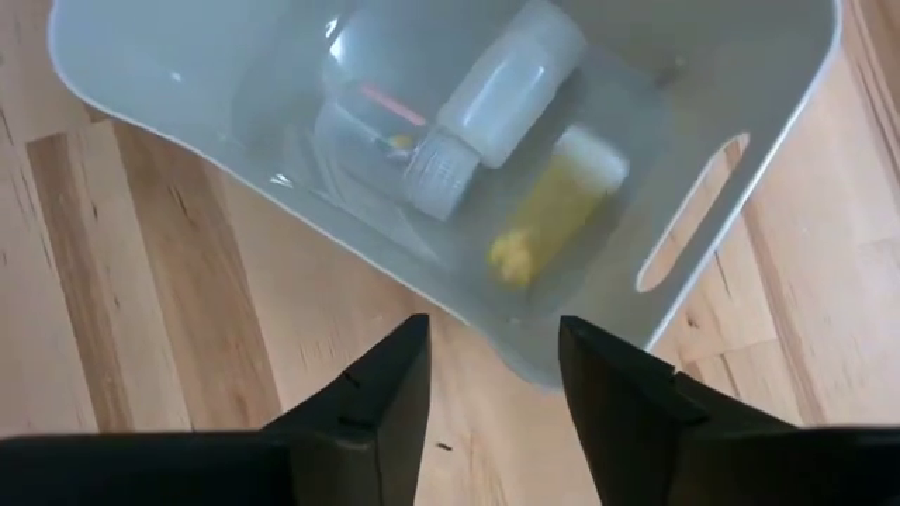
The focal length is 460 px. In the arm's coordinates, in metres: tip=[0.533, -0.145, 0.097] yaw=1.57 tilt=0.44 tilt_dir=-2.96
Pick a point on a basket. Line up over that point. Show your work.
Basket: at (464, 183)
Where the gripper would land: (499, 311)
Error right in the picture ~ -0.014 m
Error up in the picture ~ 0.055 m
Picture right, in the arm's axes = (cos(yaw), sin(yaw)) = (cos(1.57), sin(1.57)) = (0.001, 1.000)
Picture up, in the arm's axes = (-sin(yaw), cos(yaw)) = (-1.000, 0.001)
Move = error right * picture right + error up * picture up = -0.014 * (0.001, 1.000) + 0.055 * (-1.000, 0.001) = (-0.055, -0.014) m
Goal = tip + move = (0.533, -0.145) + (-0.055, -0.014) = (0.478, -0.159) m
Length of the move = sqrt((-0.055)**2 + (-0.014)**2) = 0.057 m
Lined up before the move (within 0.02 m)? 0.057 >= 0.02, so no
